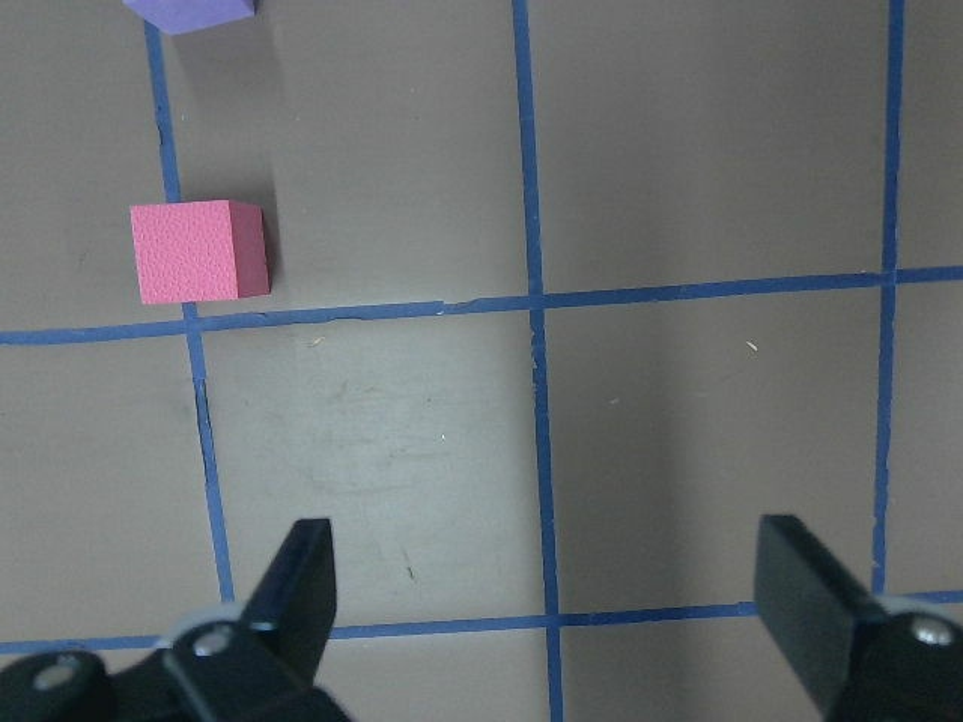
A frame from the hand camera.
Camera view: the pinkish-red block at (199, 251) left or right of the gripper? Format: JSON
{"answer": "left"}
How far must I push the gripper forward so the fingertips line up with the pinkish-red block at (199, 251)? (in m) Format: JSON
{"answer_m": 0.273}
